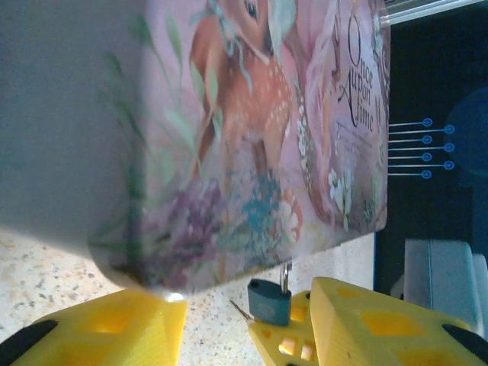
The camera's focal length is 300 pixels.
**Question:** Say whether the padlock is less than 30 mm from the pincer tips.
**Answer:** No

